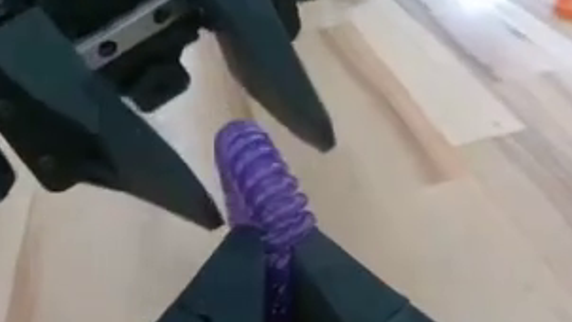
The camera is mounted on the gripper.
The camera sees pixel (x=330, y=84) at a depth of 40 cm.
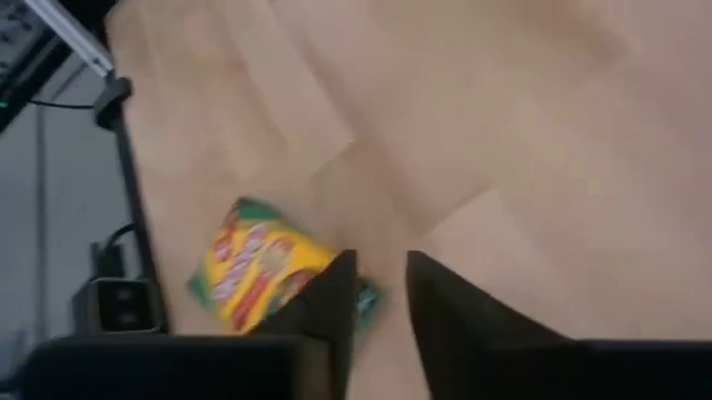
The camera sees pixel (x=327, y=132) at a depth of 25 cm.
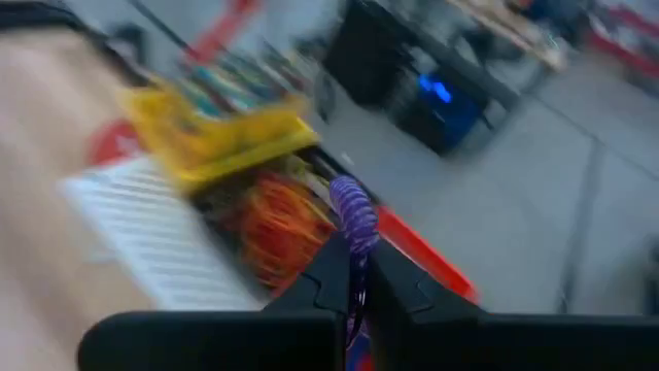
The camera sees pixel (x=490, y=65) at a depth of 215 cm.
